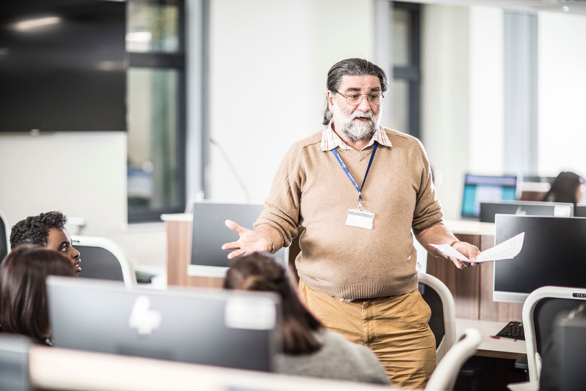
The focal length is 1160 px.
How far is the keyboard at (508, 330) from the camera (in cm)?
487.9
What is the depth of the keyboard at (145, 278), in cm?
675.0
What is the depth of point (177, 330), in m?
1.91
